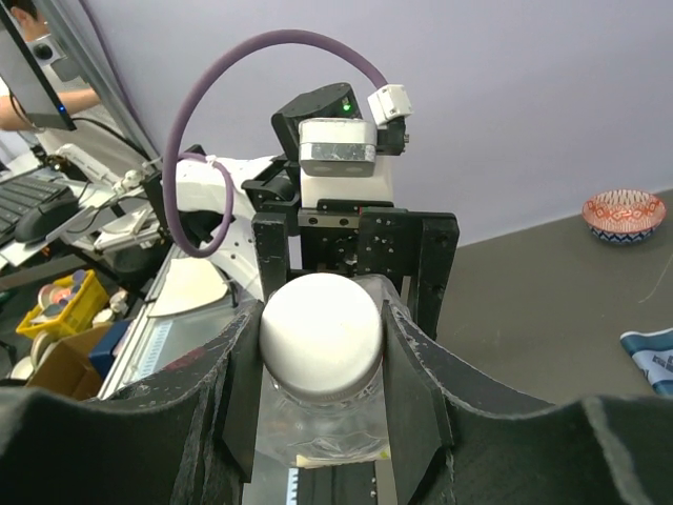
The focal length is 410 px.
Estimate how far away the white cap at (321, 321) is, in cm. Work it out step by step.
Actual size ≈ 4.1 cm
Endpoints: (321, 274), (321, 402)
Size in pixels = 402 - 274 = 128 px
Depth = focal length · actual size / size in pixels = 410 · 4.1 / 128 = 13.1 cm
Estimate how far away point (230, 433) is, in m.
0.091
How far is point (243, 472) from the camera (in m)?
0.104
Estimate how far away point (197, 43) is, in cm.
65.9
